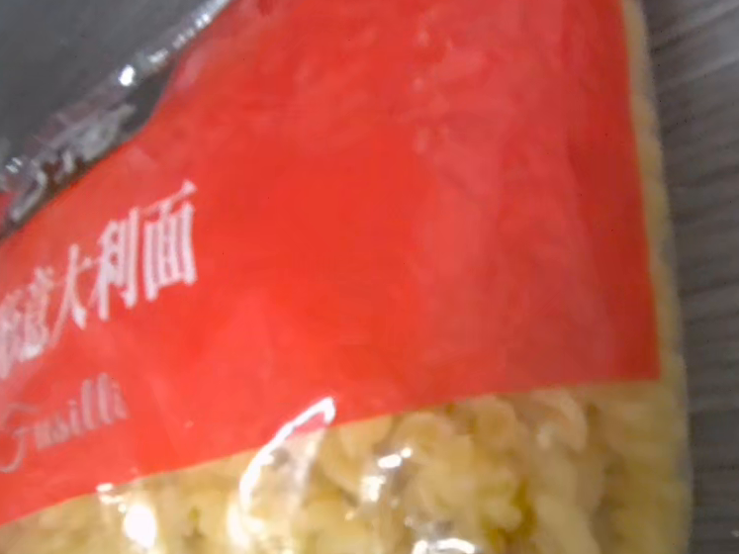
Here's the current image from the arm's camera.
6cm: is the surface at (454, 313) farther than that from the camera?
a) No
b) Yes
b)
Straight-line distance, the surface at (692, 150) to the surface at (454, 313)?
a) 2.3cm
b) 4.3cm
b)
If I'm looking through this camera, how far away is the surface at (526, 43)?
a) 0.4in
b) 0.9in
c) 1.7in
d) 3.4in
d)
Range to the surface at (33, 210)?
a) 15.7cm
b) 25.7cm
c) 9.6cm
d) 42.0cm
a)
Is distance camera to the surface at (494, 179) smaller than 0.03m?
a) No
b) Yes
a)
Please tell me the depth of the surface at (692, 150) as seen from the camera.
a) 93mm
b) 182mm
a)
